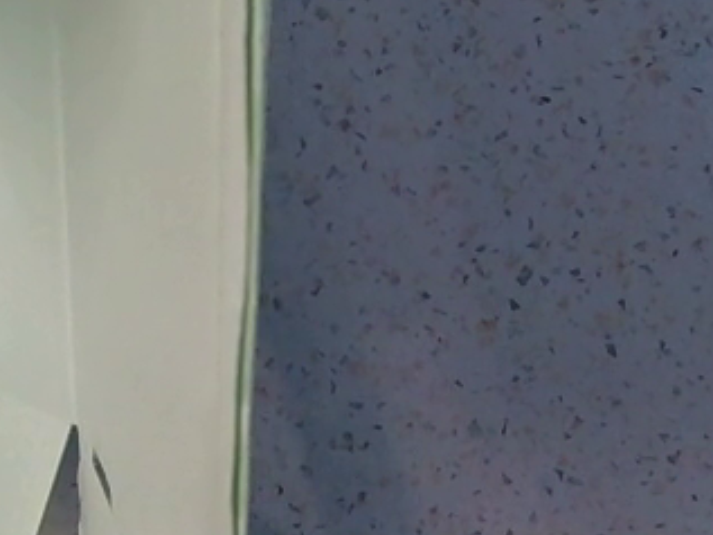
Relative to the camera, point (702,102) sits at a depth of 24 centimetres.
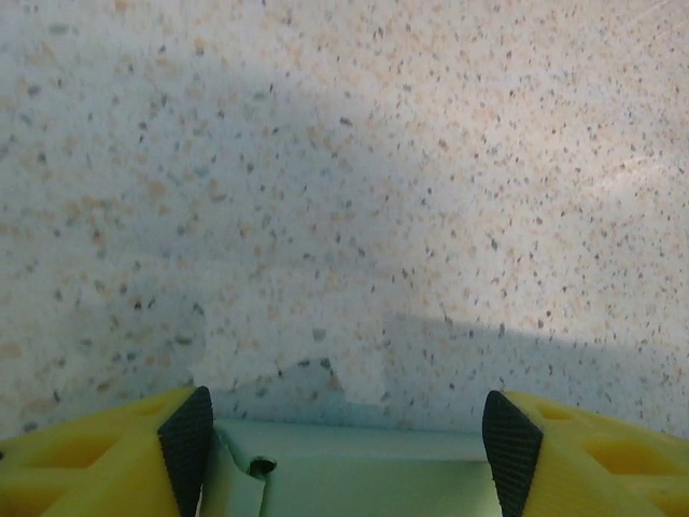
Relative to the camera, point (584,273) sits at a depth of 18 centimetres.
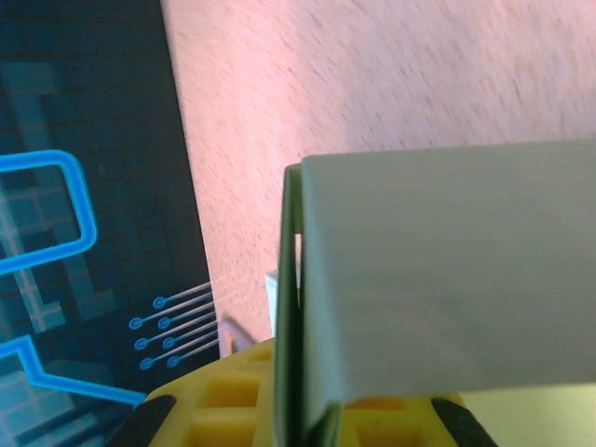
Relative to the camera, point (128,65) sits at a depth of 45 centimetres.
